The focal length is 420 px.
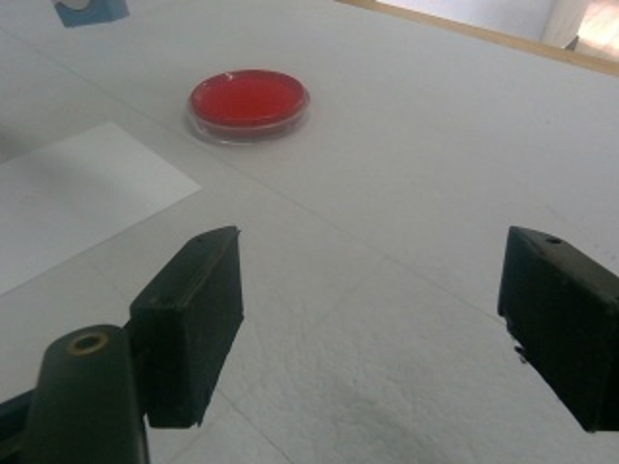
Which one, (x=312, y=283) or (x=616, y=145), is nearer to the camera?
(x=312, y=283)

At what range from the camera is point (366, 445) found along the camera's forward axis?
13.3cm

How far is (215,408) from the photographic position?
0.143 m

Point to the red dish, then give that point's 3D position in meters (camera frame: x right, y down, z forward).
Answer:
[248,101], at (-0.039, -0.086, 0.278)

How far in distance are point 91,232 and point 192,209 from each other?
0.156 feet

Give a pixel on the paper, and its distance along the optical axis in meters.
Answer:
[22,213], 0.219 meters

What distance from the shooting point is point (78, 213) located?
218 mm

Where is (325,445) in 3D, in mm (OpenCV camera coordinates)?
(5, 68, 133)

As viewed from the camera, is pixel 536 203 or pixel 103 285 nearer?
pixel 103 285

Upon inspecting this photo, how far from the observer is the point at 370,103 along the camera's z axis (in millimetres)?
302

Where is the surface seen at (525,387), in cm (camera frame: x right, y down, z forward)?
(7.7, 5.6, 14.5)

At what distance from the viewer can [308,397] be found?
145 mm

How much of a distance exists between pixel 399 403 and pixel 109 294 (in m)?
0.124

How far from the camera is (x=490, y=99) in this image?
303 millimetres

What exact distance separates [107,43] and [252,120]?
0.725 feet

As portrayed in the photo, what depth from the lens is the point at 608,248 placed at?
19.3 centimetres

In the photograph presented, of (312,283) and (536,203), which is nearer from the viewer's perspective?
(312,283)

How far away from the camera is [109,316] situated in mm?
172

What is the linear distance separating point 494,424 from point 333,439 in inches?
2.12
